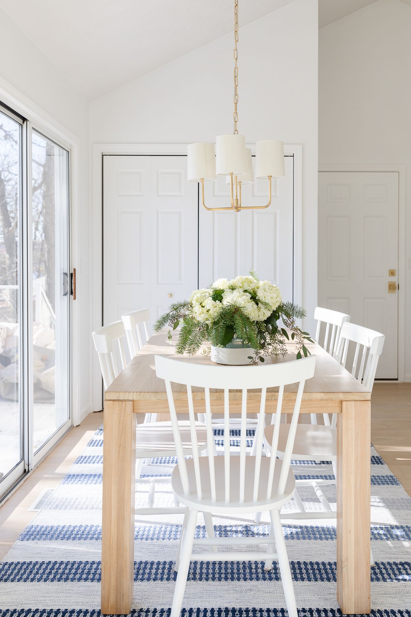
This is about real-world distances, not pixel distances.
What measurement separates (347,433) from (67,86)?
3.02 meters

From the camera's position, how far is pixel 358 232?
205 inches

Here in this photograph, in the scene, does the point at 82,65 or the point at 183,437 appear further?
the point at 82,65

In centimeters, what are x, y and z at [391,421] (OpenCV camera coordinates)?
(141, 85, 389)

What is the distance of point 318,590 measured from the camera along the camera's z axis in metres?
1.85

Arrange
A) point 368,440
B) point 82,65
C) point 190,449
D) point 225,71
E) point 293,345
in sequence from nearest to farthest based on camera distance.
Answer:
point 368,440 → point 190,449 → point 293,345 → point 82,65 → point 225,71

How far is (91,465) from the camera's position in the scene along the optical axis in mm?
3025

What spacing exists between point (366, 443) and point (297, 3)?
144 inches

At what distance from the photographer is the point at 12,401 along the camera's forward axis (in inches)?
108

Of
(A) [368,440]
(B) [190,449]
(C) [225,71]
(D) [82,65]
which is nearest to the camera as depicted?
(A) [368,440]

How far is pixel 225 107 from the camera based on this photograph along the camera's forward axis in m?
4.05

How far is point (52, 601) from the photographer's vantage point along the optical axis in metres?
1.78

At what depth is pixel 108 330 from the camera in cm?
224

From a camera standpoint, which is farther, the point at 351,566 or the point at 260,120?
the point at 260,120

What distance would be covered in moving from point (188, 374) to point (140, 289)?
110 inches

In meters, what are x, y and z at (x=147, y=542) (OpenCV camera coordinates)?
(-0.25, 0.99, 2.19)

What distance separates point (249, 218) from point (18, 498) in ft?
8.56

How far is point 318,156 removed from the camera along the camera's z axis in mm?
5059

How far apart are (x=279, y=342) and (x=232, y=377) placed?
0.56 metres

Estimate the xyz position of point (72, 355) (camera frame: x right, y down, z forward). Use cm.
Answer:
(-99, 35, 382)

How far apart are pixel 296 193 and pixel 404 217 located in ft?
5.56

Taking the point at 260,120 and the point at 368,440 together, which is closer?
the point at 368,440

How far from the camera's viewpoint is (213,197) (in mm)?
4129
